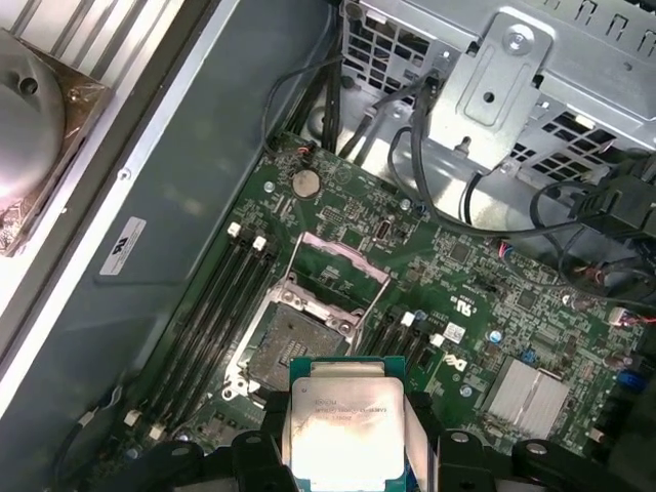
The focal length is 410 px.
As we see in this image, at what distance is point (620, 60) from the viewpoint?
0.723 ft

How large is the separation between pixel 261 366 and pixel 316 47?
23.7cm

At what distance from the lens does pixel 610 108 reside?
221 millimetres

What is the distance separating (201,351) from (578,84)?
0.945 feet

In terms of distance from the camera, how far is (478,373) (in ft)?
0.95

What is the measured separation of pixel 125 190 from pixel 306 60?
197 millimetres

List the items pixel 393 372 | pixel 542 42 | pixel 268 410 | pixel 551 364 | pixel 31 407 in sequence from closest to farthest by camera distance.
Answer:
pixel 268 410 < pixel 393 372 < pixel 31 407 < pixel 542 42 < pixel 551 364

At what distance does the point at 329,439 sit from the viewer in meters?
0.15

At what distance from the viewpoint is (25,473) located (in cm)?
21.1

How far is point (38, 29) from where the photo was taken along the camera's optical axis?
33.7 cm

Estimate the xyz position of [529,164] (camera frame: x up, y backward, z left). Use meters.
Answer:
(0.064, -0.302, -0.152)

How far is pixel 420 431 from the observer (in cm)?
12.5

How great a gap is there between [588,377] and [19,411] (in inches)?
13.45

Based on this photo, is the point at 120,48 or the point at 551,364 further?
the point at 120,48

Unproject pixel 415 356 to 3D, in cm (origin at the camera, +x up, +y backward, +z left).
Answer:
(-7.4, -28.5, -6.3)

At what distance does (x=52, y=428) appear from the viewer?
0.714 ft

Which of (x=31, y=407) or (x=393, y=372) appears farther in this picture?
(x=31, y=407)
